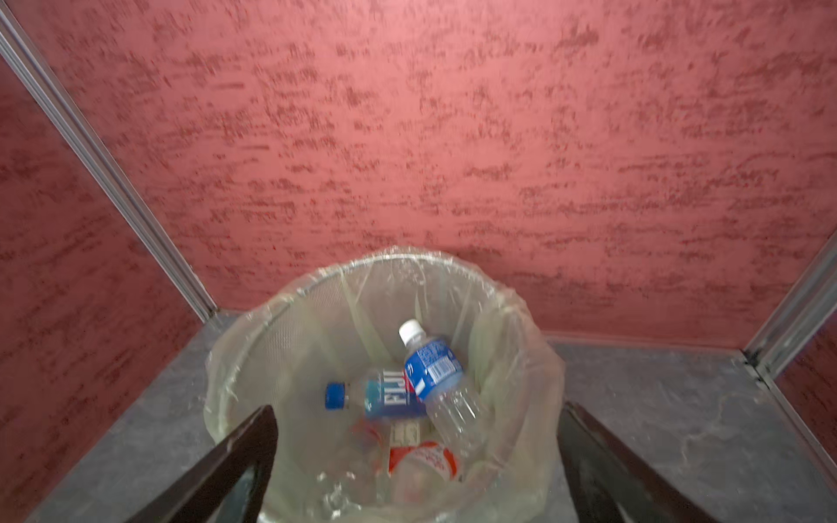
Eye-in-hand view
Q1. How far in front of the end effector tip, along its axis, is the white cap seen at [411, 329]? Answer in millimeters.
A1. The white cap seen at [411, 329] is 249 mm ahead.

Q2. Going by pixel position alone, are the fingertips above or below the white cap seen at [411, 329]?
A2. The fingertips appear below the white cap seen at [411, 329] in the image.

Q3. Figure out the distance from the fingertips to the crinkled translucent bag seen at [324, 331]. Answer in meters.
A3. 0.297 m in a straight line.

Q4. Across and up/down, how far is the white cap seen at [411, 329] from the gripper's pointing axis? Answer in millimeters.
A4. To center the white cap seen at [411, 329] on the tool axis, the gripper moves 1 mm to the right and 175 mm down.

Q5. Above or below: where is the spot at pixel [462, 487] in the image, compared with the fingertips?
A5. The spot at pixel [462, 487] appears below the fingertips in the image.

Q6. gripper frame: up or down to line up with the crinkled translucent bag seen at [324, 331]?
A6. In the gripper's own frame, pointing straight at the crinkled translucent bag seen at [324, 331] requires the gripper to move down.

